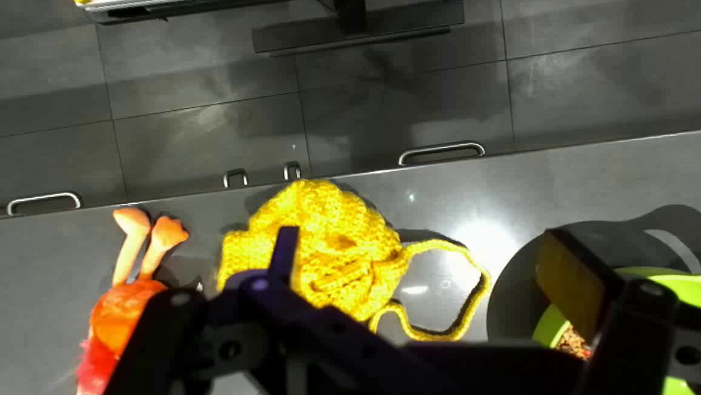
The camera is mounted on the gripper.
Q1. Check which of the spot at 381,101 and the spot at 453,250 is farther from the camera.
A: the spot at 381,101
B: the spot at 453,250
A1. A

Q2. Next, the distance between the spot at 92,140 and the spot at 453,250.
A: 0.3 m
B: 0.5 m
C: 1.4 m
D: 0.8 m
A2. C

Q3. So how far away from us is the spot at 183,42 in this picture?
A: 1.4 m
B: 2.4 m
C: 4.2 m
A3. A

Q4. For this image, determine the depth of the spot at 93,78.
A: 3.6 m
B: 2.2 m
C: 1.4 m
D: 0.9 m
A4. C

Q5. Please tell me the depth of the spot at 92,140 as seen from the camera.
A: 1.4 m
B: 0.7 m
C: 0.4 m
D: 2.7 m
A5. A

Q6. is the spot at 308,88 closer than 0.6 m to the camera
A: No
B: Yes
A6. A

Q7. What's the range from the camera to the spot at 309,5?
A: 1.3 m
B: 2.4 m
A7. A

